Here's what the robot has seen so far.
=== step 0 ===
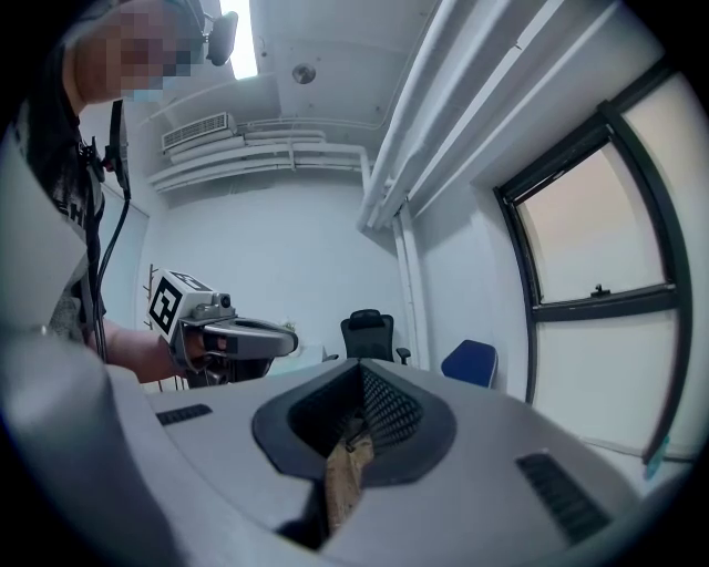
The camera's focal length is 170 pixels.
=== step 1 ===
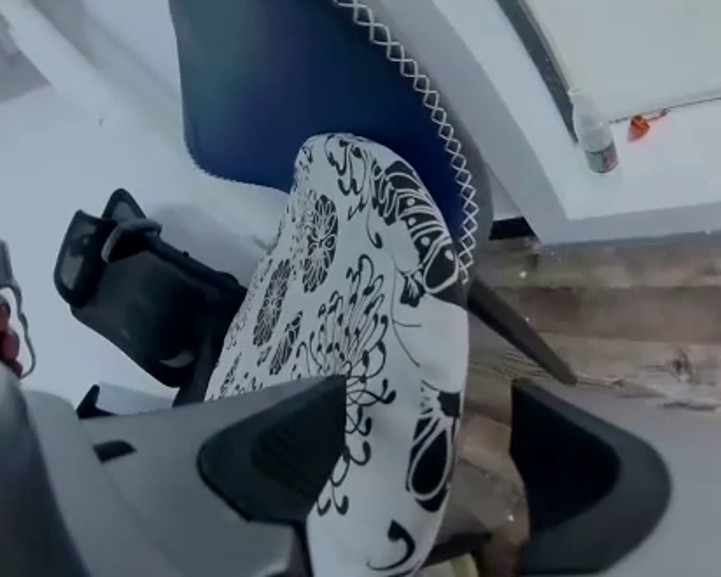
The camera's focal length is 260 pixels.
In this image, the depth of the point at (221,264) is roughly 110 cm.
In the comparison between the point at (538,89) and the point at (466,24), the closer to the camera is the point at (466,24).
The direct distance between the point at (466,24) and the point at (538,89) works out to 25 cm.
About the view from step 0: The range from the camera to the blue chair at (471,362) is 78 cm.
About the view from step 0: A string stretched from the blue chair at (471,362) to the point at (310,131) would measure 248 cm.
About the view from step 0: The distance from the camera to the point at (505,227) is 89 cm.
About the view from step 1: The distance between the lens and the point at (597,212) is 37 cm.
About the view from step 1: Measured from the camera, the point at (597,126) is 27 cm away.
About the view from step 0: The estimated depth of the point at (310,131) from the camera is 143 cm.
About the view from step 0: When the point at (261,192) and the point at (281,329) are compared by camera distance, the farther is the point at (261,192).
